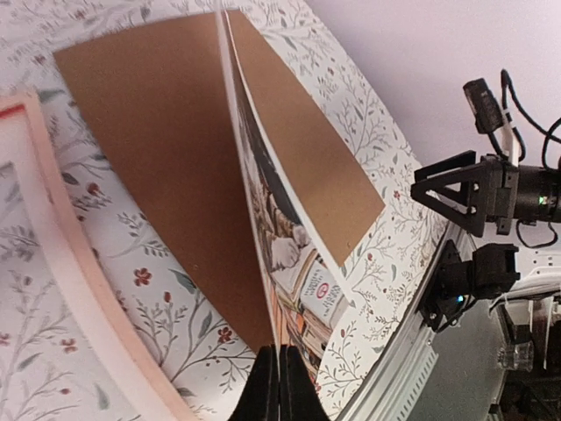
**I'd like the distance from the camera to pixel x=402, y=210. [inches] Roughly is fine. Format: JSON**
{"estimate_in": 19}

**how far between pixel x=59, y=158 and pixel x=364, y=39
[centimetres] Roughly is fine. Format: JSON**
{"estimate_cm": 60}

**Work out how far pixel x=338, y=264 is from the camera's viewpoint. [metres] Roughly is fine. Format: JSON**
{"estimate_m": 0.37}

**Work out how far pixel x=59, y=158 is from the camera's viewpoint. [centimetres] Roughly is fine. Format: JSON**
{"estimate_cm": 23}

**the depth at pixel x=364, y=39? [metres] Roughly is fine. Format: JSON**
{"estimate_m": 0.56}

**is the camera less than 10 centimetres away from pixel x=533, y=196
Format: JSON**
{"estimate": false}

